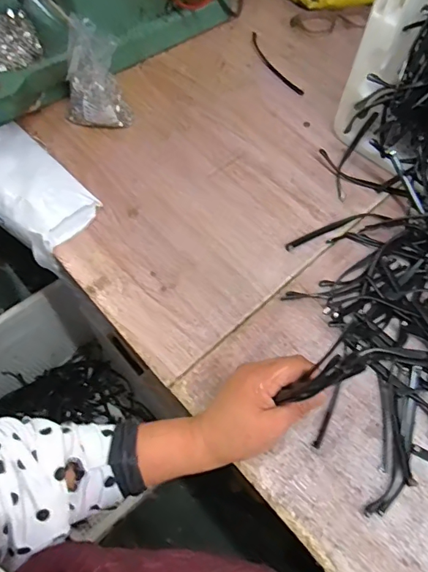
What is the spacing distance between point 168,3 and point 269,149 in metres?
0.253

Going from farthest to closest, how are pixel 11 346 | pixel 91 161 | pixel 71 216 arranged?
pixel 11 346 > pixel 91 161 > pixel 71 216

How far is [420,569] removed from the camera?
0.376m

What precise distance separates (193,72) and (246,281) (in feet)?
1.087

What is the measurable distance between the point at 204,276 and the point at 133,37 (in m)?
0.351

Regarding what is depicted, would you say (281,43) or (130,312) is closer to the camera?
(130,312)

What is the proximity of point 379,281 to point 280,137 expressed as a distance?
0.225 metres

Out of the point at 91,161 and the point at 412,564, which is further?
the point at 91,161

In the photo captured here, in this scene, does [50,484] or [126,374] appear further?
[126,374]

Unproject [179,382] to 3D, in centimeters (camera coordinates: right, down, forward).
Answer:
(-3.2, 9.2, 44.5)

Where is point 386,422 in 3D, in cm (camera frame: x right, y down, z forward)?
(16.4, 12.9, 42.6)

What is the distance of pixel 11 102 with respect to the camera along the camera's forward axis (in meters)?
0.521

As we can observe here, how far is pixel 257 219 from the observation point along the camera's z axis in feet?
1.719

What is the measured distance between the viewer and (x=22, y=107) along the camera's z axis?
550 millimetres

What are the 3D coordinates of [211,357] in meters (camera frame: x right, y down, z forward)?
(-0.001, 0.069, 0.454)

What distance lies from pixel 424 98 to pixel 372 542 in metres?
0.427

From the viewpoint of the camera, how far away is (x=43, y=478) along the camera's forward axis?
34.6cm

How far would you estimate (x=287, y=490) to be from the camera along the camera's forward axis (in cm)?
40.2

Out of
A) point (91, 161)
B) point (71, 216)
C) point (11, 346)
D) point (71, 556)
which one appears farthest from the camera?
point (11, 346)

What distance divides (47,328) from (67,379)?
0.569ft

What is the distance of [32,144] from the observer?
56.7 cm

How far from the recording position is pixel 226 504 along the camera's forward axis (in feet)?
3.456

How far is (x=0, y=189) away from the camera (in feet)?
1.781
